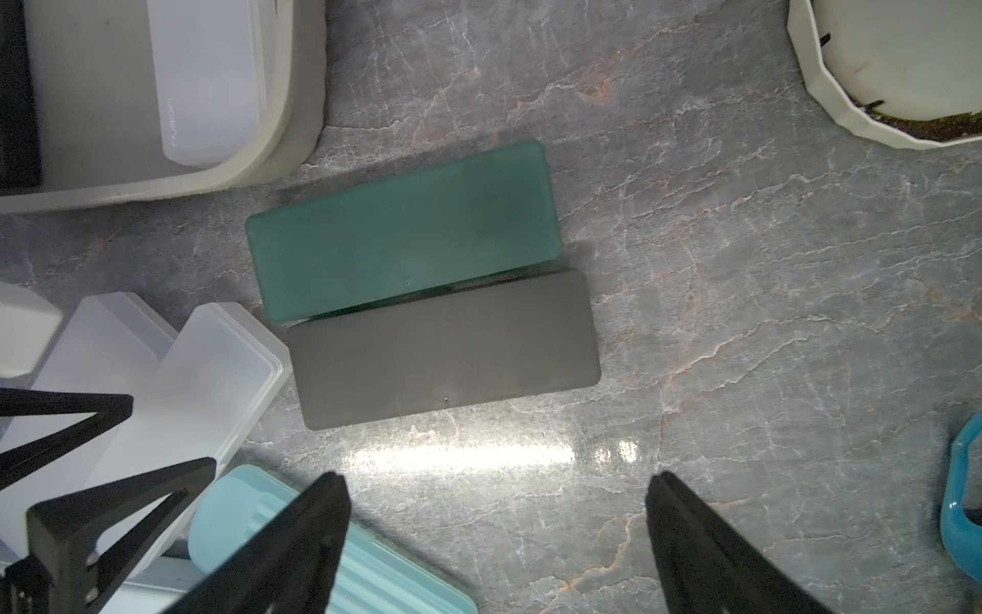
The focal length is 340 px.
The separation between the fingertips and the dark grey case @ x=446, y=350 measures 12 cm.
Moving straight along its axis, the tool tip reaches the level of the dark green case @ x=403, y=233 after 14 cm.
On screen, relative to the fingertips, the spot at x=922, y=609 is lower.
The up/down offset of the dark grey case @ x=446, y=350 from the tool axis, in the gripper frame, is 3 cm down.
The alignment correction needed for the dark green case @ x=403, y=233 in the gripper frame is 5 cm to the left and 3 cm up.
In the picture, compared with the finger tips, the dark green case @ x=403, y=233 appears higher.
